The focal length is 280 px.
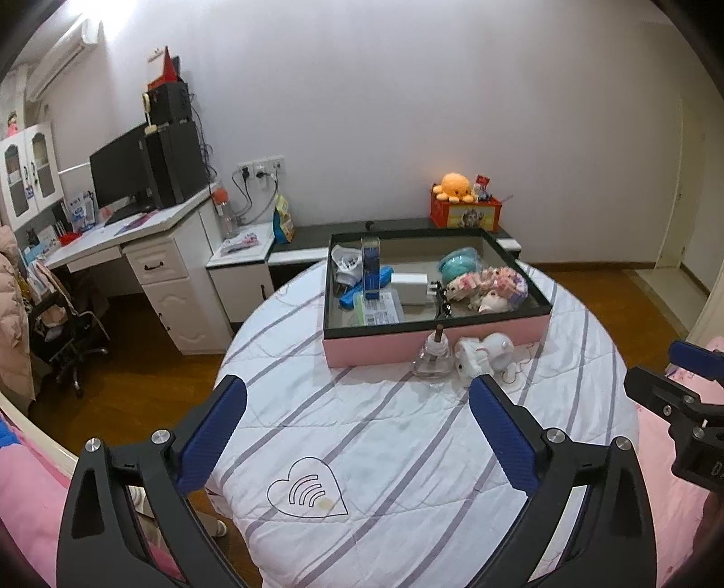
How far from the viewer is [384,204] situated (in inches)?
54.78

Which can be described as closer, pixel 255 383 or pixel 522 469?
pixel 522 469

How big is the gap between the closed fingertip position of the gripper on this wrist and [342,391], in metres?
0.167

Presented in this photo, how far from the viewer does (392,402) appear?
0.268 meters

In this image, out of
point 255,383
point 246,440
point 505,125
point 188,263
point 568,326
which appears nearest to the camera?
point 246,440

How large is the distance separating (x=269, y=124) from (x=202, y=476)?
1415 millimetres

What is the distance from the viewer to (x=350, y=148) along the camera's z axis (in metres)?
1.210

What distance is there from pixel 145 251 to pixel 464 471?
121.6 cm

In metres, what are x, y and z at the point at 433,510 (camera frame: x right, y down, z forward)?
(0.064, 0.175, 0.173)

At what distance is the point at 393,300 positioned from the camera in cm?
34.5

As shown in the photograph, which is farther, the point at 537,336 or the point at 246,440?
the point at 537,336

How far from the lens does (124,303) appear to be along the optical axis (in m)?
1.709

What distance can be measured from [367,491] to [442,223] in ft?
4.084

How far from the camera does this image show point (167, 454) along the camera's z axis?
0.184ft

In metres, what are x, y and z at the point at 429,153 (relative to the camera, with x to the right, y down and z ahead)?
(0.369, -0.722, 1.227)

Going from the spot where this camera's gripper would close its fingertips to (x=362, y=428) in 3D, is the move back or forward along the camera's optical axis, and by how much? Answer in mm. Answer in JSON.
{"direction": "forward", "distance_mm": 117}

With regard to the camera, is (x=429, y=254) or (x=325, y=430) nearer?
(x=325, y=430)

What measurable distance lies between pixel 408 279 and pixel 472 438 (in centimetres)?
21.6

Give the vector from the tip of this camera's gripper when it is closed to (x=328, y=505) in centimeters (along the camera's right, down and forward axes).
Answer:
(-2.2, 13.9, 5.5)

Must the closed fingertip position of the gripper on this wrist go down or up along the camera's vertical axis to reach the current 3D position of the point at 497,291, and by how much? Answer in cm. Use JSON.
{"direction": "up", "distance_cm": 4.2}

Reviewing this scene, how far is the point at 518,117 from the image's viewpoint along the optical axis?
1.068 metres

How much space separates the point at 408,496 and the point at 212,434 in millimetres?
189

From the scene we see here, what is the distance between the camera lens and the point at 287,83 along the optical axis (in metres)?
0.985

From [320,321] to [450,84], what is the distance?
1333 mm

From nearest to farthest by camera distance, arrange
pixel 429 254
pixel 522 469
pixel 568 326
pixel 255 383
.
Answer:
pixel 522 469 → pixel 255 383 → pixel 568 326 → pixel 429 254

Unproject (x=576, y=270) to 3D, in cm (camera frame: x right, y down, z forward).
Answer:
(170.4, -21.2, 164.8)

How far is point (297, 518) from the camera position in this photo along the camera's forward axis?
0.175m
